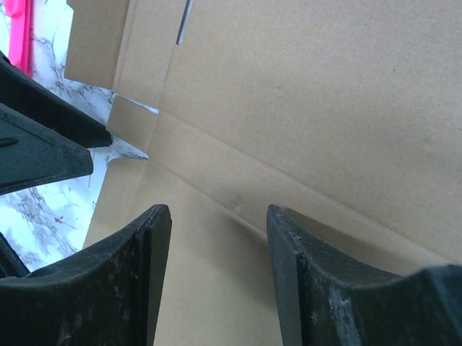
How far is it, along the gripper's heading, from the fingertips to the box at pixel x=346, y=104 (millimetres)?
26 millimetres
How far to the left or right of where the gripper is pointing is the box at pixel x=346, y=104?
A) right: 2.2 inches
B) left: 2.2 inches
A
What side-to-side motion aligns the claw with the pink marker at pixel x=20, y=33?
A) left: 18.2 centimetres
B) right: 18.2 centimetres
A
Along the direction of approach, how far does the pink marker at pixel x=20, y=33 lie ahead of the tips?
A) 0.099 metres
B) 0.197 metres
B
